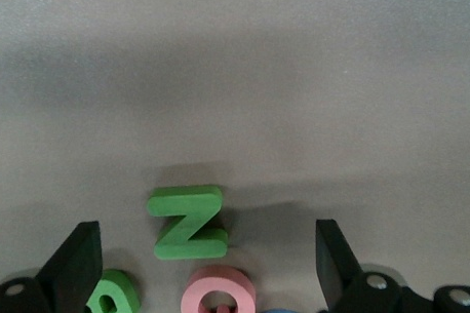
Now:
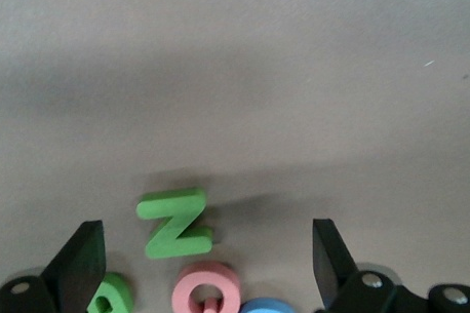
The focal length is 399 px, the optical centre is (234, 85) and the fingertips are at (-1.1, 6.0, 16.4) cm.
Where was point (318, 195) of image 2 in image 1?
[349, 202]
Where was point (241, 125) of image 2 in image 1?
[266, 119]
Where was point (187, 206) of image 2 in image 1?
[202, 206]
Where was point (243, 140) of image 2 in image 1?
[267, 135]
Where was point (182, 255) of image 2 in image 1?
[194, 257]
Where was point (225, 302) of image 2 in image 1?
[238, 311]
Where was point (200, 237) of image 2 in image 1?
[214, 240]
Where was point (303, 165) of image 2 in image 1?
[333, 167]
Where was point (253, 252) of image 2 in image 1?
[273, 260]
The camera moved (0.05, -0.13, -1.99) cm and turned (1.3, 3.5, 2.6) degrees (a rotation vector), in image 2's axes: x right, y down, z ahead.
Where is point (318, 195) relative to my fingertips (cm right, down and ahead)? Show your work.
Match in image 1: (349, 202)
Lens distortion: small
Corrected for the turn = (349, 202) rotated by (-1.3, -3.5, -2.6) degrees = (329, 205)
Shift in x = 329 - 318 = 11 px
Pixels from centre = 329 - 234 = 95 px
Depth = (focal length * move right - pixels from centre * move ahead) / shift = (399 * 0.05 - 95 * (-1.99)) / 11 = (19.95 - (-189.05)) / 11 = 209 / 11 = 19.0 cm
Right of the camera = (x - centre x) * depth / focal length = (318 - 234) * 19.0 / 399 = 4.0 cm
Down from the camera = (y - centre y) * depth / focal length = (195 - 85) * 19.0 / 399 = 5.2 cm
Offset = (right, down, depth) - fingertips = (4.0, 5.2, 19.0) - (-1.1, 6.0, 16.4) = (5.1, -0.8, 2.6) cm
Would the fingertips close on that exact spot? no
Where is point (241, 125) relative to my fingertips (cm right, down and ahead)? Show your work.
Match in image 1: (266, 119)
Lens distortion: small
Corrected for the turn = (266, 119) rotated by (-1.3, -3.5, -2.6) degrees = (243, 127)
Shift in x = 243 - 241 = 2 px, too small to triangulate
Depth by eye ~ 18.2 cm
Right of the camera = (x - centre x) * depth / focal length = (241 - 234) * 18.2 / 399 = 0.3 cm
Down from the camera = (y - centre y) * depth / focal length = (125 - 85) * 18.2 / 399 = 1.8 cm
Offset = (right, down, depth) - fingertips = (0.3, 1.8, 18.2) - (-1.1, 6.0, 16.4) = (1.4, -4.2, 1.8) cm
Would the fingertips close on that exact spot? no
